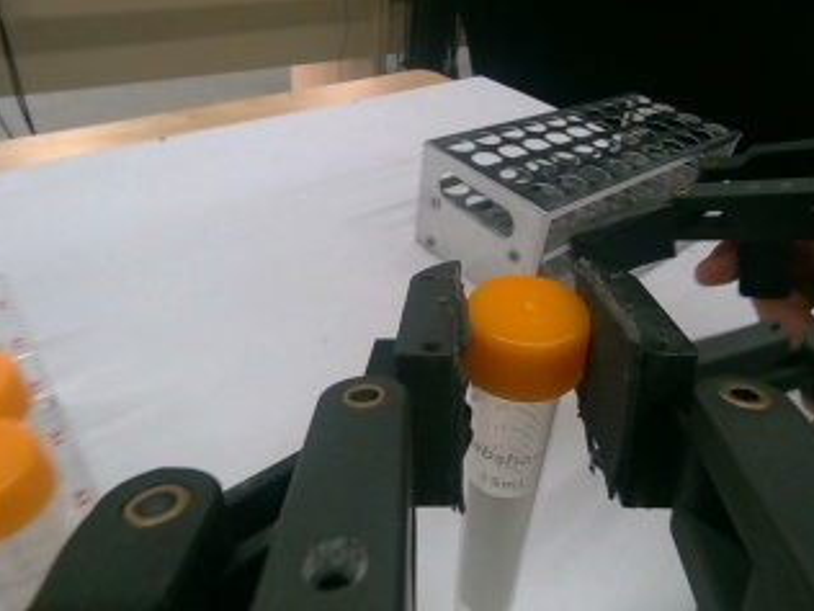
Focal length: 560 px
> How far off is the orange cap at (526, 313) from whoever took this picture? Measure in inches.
I'd say 3.9 inches.
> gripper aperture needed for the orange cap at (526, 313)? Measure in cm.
About 1.9 centimeters, judging by the image.
